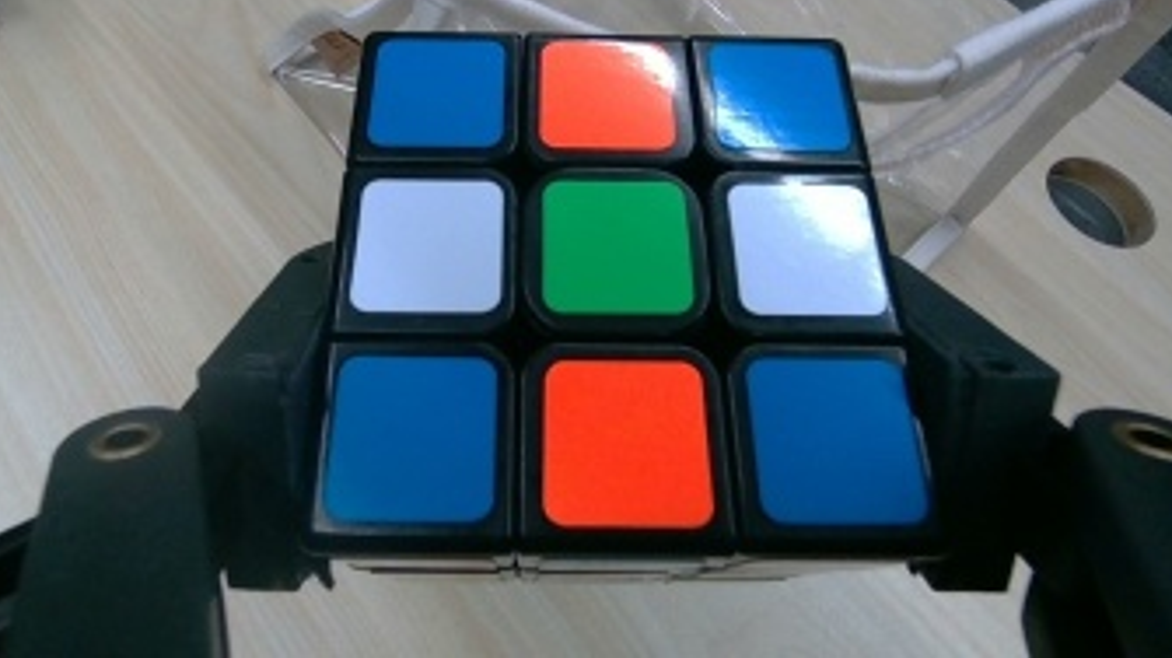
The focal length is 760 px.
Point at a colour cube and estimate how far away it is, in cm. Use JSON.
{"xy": [613, 404], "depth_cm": 7.1}
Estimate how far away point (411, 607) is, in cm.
23.0
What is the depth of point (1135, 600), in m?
0.051
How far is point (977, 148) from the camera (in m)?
0.353
